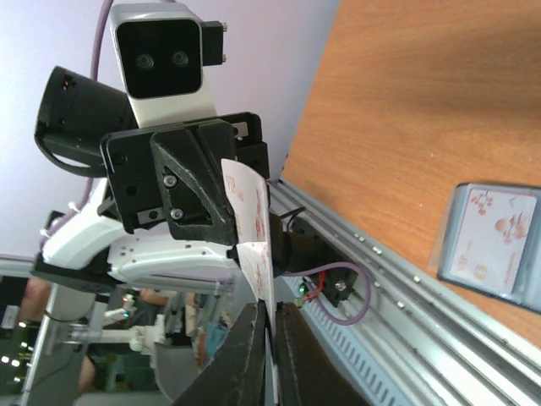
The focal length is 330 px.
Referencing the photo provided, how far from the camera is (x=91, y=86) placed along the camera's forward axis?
24.7 centimetres

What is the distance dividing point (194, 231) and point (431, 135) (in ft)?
1.09

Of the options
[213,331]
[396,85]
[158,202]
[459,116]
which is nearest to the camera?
[158,202]

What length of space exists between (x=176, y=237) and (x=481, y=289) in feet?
0.90

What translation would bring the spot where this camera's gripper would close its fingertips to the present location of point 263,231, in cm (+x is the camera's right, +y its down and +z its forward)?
(-0.2, -2.5, 0.4)

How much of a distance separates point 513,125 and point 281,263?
1.033 ft

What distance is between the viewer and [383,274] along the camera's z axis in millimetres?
423

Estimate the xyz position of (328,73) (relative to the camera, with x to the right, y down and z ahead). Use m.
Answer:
(0.117, -0.246, 0.640)

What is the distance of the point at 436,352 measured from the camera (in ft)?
1.10

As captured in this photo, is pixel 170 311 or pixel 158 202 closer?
pixel 158 202

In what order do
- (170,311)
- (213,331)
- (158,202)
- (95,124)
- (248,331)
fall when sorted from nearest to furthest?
(248,331), (158,202), (95,124), (213,331), (170,311)

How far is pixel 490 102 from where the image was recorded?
0.34 metres

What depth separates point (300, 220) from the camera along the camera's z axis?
0.61 metres

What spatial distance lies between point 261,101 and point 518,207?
565 millimetres

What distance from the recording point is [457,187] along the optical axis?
33.8 cm

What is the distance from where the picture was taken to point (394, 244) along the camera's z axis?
0.41 m

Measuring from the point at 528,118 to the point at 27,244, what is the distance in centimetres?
82.6

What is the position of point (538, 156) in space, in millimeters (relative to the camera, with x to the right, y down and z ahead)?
(236, -38, 287)

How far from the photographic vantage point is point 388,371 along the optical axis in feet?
1.24

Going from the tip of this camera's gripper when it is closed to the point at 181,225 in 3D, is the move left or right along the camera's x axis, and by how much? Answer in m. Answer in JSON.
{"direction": "left", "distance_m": 0.049}

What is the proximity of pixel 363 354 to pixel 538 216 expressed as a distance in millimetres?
254

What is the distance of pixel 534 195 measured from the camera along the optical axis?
0.27 metres

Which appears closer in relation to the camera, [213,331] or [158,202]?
[158,202]

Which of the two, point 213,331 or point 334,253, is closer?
point 334,253

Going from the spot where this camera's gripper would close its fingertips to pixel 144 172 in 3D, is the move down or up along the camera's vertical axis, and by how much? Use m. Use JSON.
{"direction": "up", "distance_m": 0.050}

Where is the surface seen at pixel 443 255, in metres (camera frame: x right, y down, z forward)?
(0.179, 0.055, 0.336)

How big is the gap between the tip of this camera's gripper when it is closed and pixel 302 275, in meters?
0.43
